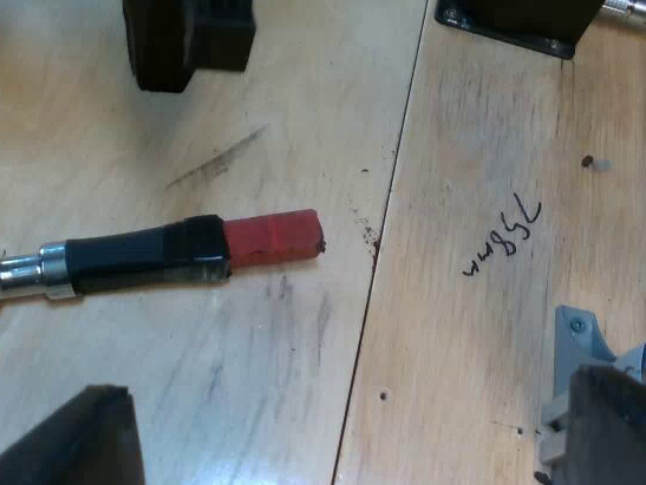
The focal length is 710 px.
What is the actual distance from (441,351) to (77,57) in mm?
255

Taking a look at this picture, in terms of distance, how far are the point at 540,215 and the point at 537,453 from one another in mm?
137

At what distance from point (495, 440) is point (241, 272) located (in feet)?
0.488

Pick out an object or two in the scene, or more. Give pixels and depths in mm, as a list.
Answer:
- grey bracket [573,336]: 372 mm
- dark box [526,6]: 449 mm

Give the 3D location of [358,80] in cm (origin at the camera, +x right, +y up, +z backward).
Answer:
(2.1, 9.6, -43.2)

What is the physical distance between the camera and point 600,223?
41.1 cm

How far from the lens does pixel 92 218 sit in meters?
0.361

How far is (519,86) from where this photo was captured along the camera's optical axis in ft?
1.480

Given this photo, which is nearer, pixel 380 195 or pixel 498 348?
pixel 498 348

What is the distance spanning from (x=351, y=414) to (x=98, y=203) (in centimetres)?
16.5

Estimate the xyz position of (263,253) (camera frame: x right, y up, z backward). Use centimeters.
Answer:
(-2.8, -0.5, -34.5)

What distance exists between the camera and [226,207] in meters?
0.377

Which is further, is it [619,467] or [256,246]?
[256,246]

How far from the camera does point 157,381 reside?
1.075 feet

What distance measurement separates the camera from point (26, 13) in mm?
415

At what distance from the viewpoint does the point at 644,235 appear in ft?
1.353

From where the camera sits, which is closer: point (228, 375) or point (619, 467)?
point (619, 467)

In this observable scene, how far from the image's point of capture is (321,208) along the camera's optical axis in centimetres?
38.6
